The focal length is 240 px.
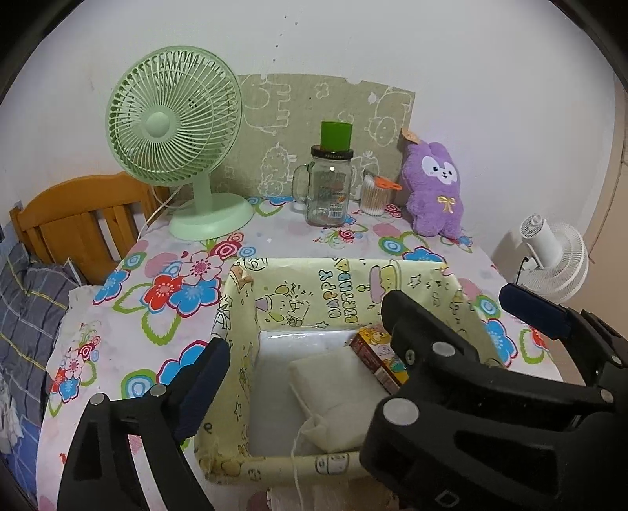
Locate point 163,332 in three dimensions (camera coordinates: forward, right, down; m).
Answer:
(0.236, -0.178, 0.067)

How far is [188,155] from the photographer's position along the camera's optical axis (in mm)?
262

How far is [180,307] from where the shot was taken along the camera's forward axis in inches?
10.50

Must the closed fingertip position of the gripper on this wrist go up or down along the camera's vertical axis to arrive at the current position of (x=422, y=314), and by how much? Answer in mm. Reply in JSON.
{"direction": "up", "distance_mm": 20}

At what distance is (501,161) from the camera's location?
47.1cm

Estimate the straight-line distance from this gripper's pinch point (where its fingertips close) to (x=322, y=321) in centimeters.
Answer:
9.9

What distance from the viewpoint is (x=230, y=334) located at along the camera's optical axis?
148 mm

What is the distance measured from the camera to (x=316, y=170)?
1.217 ft

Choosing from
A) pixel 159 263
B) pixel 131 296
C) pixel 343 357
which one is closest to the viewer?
pixel 343 357

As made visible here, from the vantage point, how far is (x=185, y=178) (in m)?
0.303

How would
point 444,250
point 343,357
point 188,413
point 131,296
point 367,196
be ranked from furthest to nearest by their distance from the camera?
1. point 367,196
2. point 444,250
3. point 131,296
4. point 343,357
5. point 188,413

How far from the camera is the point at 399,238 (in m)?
0.426

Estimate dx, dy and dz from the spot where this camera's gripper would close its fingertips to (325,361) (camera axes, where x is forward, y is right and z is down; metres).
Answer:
(0.071, 0.008, 0.040)

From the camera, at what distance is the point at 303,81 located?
0.370 m

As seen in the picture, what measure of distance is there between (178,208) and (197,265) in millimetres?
188

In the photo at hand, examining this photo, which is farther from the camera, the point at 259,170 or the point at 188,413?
the point at 259,170

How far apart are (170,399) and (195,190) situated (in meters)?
0.411

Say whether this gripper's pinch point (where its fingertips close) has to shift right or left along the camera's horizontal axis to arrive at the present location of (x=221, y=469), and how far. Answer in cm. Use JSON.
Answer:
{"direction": "left", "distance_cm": 4.3}

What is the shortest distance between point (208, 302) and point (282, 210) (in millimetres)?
269

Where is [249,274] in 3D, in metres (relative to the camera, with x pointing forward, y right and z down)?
(0.188, -0.053, 0.000)

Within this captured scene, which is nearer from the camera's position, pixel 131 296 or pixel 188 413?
pixel 188 413

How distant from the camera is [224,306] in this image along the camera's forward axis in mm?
151

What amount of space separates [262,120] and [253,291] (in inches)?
15.82

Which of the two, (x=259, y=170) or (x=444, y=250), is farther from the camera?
(x=259, y=170)

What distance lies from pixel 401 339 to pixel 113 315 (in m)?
0.346

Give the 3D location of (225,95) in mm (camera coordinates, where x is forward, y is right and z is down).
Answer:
(226, -114, -225)

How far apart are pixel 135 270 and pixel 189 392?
344 mm
